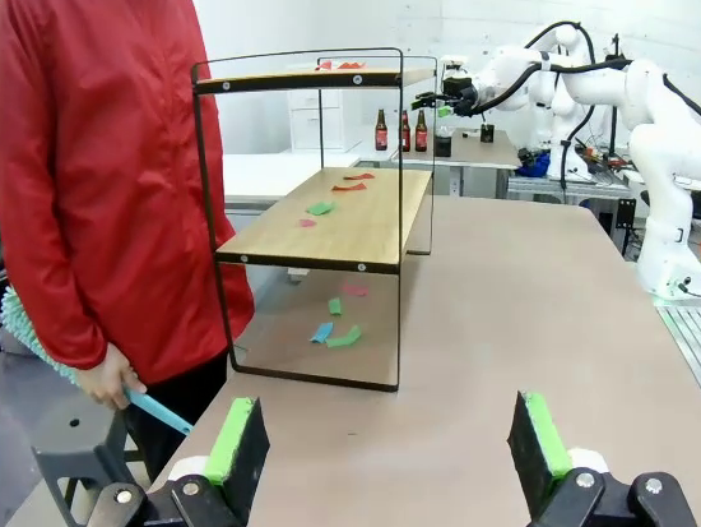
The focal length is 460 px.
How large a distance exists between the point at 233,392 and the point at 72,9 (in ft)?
1.83

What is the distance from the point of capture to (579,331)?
23.57 inches

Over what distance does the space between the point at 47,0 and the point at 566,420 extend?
0.82 m

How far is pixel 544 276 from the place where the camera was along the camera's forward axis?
75.9 centimetres

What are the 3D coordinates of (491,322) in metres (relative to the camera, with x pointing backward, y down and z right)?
(-0.639, 0.084, 0.201)

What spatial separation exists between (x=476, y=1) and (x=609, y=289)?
3146 mm

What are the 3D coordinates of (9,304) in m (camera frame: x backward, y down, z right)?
(-0.595, 0.062, -0.545)

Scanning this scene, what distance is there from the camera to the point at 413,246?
35.15 inches

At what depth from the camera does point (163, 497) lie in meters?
0.10

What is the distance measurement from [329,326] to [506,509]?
0.36 m

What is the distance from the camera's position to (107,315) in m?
0.64

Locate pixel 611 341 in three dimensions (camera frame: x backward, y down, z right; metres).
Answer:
(-0.572, 0.109, 0.364)

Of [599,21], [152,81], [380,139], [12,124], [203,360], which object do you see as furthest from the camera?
[599,21]

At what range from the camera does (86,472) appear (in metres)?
0.99

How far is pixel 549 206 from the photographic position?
3.695 ft

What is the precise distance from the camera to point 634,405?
1.474ft

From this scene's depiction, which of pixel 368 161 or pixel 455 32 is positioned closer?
pixel 368 161

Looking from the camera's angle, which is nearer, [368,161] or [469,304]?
[469,304]

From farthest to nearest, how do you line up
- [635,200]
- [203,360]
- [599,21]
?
1. [599,21]
2. [635,200]
3. [203,360]

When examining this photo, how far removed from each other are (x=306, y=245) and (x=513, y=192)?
5.644 feet

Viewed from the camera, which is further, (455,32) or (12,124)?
(455,32)

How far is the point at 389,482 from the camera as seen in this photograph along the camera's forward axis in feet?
1.28

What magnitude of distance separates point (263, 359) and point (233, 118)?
1.93m
